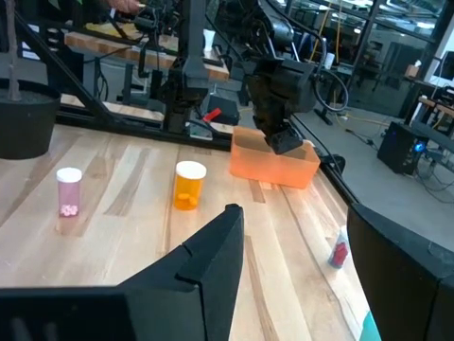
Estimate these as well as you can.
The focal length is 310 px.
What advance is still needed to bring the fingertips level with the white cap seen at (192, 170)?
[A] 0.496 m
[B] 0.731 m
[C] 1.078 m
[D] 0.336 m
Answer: [D] 0.336 m
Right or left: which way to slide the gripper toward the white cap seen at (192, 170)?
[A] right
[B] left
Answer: [B] left
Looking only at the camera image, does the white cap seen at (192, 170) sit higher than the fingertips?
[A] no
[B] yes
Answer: [B] yes
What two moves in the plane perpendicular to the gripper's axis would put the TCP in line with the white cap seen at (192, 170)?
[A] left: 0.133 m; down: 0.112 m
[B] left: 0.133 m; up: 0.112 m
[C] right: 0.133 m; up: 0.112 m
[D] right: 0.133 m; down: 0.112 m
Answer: [A] left: 0.133 m; down: 0.112 m
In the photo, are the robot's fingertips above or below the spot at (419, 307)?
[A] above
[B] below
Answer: [A] above
